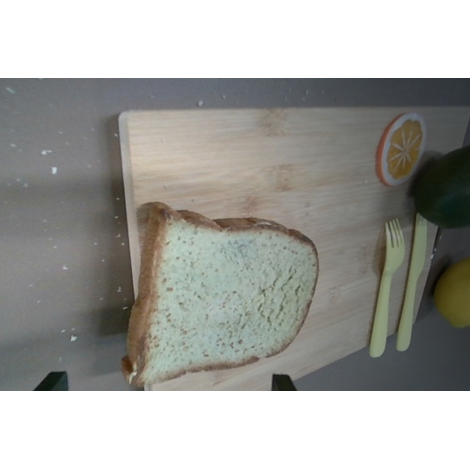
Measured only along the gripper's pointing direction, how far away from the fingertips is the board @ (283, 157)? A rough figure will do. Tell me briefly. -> About 9 cm.
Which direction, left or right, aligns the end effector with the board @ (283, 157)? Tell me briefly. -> Right, as far as I can tell.
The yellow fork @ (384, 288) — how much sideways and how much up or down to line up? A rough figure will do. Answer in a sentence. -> Slide 20 cm to the right and 1 cm up.
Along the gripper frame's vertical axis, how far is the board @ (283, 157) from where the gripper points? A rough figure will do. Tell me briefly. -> 12 cm up in the tool frame.
